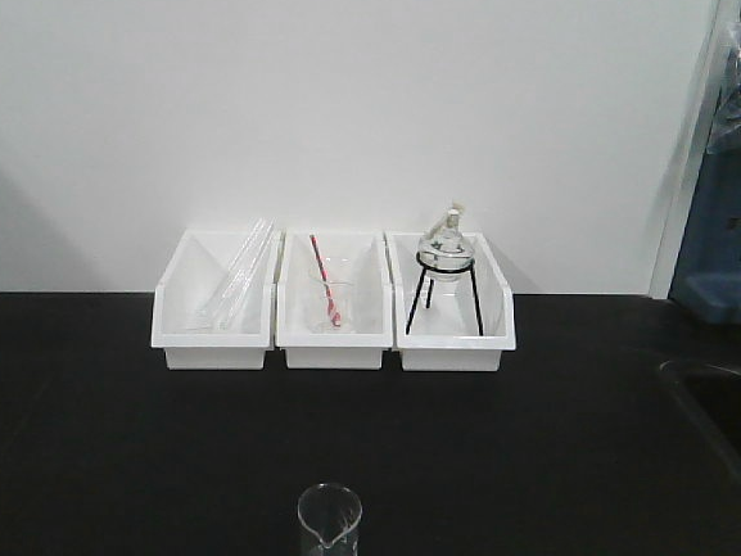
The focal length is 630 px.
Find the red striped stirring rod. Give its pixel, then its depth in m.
(335, 316), 0.962 m
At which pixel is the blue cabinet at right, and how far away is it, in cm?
(706, 278), 100.1 cm
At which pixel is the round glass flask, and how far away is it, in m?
(444, 251), 0.906 m
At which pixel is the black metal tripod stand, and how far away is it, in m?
(429, 288), 1.022 m
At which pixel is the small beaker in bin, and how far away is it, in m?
(320, 319), 0.966 m
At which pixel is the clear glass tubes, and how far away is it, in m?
(242, 278), 1.004 m
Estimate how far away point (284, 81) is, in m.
0.916
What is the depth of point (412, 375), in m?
0.859
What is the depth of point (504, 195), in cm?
98.5
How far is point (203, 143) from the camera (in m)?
0.950
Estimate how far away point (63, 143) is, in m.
0.961
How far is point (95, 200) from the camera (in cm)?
99.4
